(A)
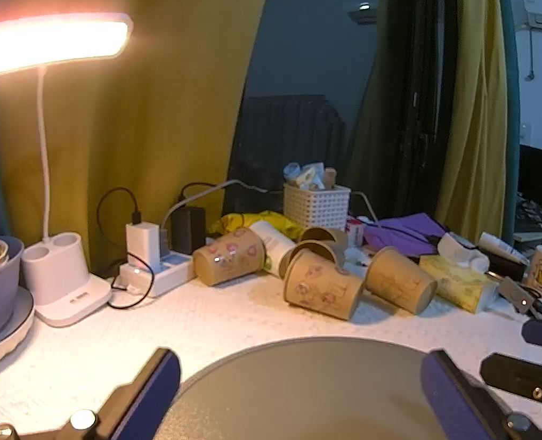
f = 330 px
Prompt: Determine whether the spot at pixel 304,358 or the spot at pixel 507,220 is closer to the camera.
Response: the spot at pixel 304,358

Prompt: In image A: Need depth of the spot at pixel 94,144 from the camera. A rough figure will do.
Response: about 0.37 m

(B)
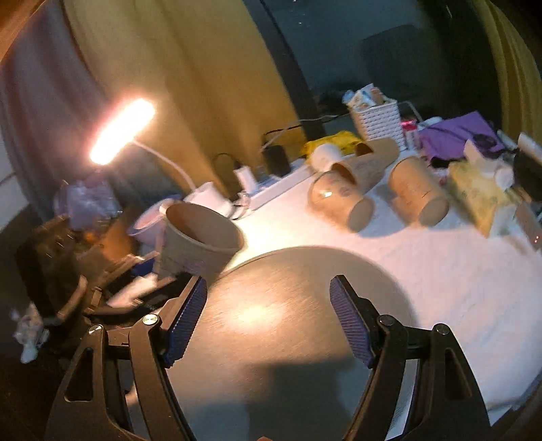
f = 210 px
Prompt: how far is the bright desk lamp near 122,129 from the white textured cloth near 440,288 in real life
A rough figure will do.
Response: about 0.51 m

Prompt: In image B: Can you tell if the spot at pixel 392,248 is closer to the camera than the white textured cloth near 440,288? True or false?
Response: false

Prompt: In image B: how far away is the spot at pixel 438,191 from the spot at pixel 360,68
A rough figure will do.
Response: about 0.57 m

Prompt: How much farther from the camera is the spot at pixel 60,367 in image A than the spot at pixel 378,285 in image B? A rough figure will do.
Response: 0.04 m

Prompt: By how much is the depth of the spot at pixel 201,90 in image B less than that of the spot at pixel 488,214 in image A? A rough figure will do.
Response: 0.67 m

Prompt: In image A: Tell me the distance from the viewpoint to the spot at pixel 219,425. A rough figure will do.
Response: about 0.20 m

